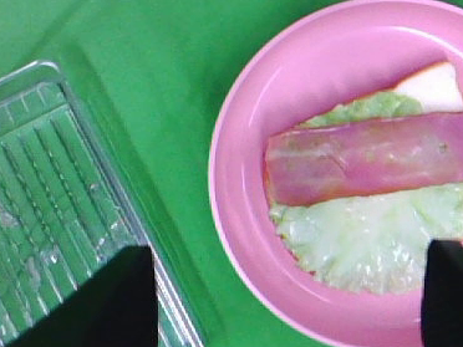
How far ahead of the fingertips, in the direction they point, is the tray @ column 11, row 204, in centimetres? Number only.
23.3
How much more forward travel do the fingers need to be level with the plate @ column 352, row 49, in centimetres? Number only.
25.9
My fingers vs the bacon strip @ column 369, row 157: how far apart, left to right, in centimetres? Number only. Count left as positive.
-5.0
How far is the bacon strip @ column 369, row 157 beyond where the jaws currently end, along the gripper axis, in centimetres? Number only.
21.7
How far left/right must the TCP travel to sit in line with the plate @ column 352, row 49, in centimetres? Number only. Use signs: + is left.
-4.3
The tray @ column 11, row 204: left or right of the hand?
left
